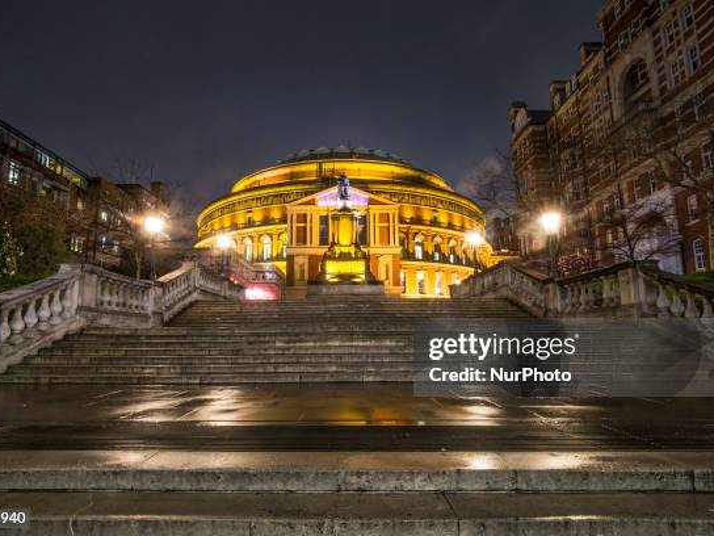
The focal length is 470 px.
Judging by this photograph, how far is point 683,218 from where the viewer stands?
132 ft

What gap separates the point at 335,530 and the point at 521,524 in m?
1.18

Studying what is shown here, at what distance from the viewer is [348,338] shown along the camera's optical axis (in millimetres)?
12507

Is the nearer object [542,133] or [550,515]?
[550,515]

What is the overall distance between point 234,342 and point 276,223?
221 feet

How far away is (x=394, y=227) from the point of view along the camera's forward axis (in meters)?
66.3

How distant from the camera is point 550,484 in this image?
11.9ft

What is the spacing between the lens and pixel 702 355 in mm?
10754

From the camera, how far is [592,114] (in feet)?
190

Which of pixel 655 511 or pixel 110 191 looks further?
pixel 110 191

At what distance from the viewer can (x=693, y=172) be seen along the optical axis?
1505 inches

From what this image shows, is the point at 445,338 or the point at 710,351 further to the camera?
the point at 445,338

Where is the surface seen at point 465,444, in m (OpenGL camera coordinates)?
(1.06, -1.74, -4.68)

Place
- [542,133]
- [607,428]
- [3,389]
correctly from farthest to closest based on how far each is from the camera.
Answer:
1. [542,133]
2. [3,389]
3. [607,428]

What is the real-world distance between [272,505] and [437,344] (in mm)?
9733

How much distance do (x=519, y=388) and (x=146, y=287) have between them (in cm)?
1251

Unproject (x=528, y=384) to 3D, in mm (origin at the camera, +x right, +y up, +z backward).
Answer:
(3534, -2405, -9853)

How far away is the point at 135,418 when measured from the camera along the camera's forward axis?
596cm

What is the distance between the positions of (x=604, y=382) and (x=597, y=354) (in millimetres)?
1487

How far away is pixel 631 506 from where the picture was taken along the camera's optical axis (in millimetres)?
3334

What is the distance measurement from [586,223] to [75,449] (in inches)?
2255

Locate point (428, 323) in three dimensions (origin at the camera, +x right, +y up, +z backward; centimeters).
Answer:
(235, -184, -1559)

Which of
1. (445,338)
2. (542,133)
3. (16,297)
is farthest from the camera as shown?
(542,133)
